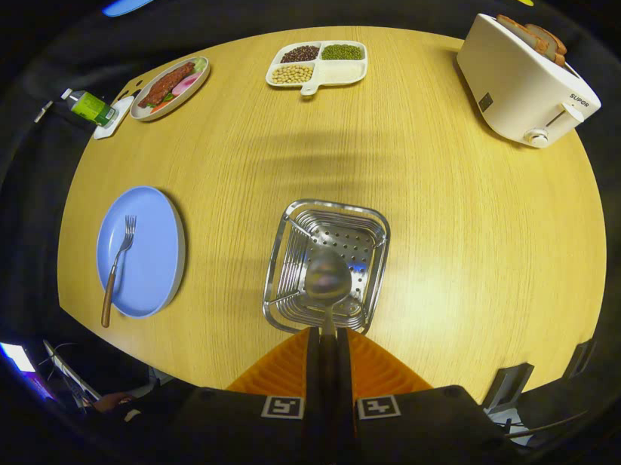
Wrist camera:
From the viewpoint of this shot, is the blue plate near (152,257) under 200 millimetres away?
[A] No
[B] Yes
[A] No
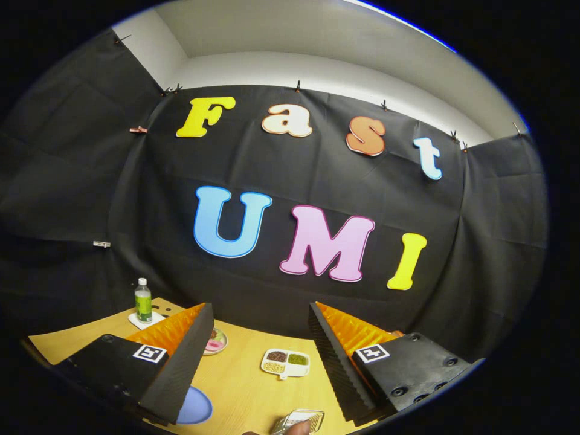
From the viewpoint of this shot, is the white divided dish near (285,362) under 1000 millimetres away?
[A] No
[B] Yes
[B] Yes
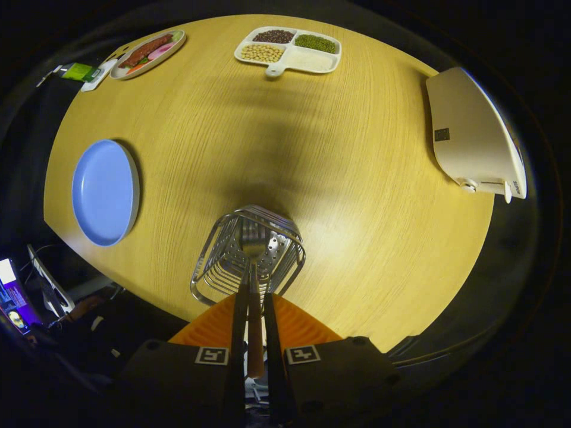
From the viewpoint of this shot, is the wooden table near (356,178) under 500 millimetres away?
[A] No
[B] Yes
[B] Yes
